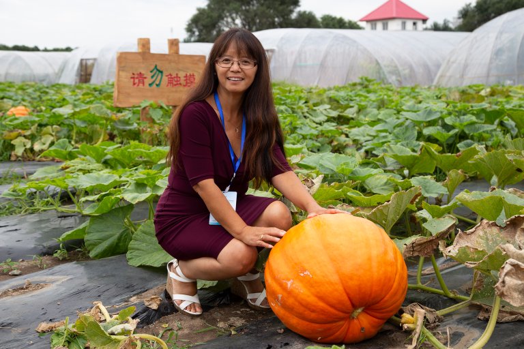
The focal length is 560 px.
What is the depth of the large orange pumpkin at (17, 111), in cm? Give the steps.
Edge pixels: (6, 113), (30, 111)
Actual span ~ 27.9 cm
Span in pixels = sqrt((30 - 6)**2 + (113 - 111)**2) = 24 px
Depth = focal length * actual span / span in pixels = 560 * 27.9 / 24 = 651.0 cm
